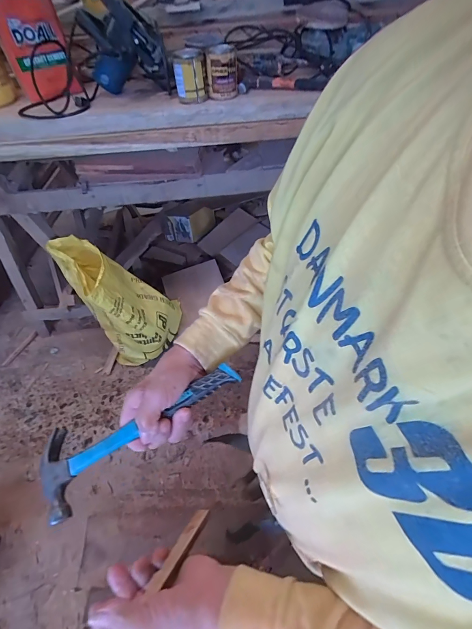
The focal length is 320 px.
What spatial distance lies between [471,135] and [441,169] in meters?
0.015

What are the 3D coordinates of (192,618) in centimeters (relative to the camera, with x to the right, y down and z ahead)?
(-4.2, 29.0, 30.3)

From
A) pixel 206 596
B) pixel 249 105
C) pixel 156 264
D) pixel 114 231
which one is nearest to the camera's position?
pixel 206 596

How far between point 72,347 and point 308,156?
1603mm

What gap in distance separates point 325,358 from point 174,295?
57.97 inches

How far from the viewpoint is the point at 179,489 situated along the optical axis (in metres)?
1.199

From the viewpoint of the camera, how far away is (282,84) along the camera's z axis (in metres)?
0.924

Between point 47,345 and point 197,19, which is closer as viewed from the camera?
point 197,19

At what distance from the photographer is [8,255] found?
1.302 meters

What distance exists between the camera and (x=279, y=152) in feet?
3.697

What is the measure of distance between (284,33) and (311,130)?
1.184 metres

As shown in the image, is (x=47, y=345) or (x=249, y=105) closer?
(x=249, y=105)

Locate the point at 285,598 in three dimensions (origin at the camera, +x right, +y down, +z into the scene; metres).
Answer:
(0.048, 0.272, 0.304)

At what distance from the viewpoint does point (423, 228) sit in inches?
5.81

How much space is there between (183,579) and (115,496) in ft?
3.319

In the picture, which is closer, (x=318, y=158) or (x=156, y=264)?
(x=318, y=158)

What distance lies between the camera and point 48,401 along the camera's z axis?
1.396m

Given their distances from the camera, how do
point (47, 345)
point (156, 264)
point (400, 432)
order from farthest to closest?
point (156, 264) → point (47, 345) → point (400, 432)

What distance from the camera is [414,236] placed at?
0.496 feet

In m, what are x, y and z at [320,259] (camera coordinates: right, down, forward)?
(0.059, -0.038, 0.220)

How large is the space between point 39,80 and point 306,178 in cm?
118.7

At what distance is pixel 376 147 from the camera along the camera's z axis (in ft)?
0.618

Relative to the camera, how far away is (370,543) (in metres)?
0.208
